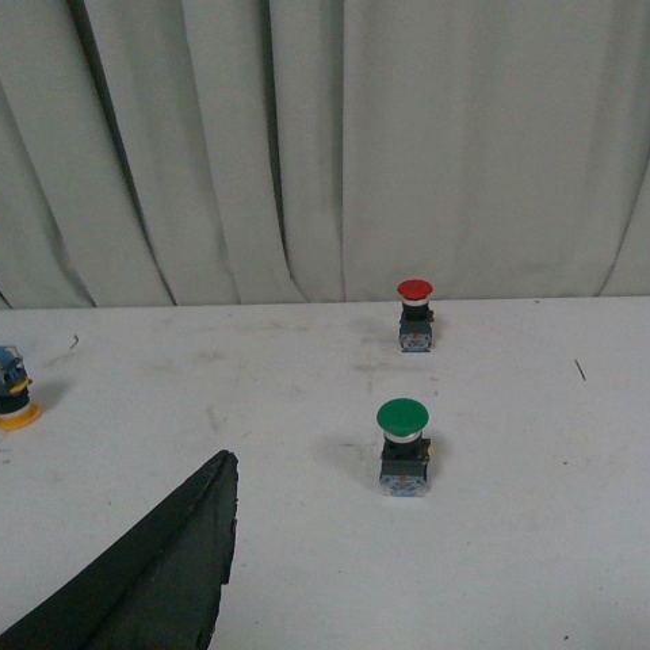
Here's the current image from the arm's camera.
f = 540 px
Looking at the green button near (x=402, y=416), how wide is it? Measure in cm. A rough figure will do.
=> 4 cm
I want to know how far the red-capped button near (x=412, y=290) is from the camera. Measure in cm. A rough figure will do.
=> 58 cm
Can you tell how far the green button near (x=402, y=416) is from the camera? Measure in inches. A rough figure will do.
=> 15 in
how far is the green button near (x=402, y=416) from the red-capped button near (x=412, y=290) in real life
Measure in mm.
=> 210 mm
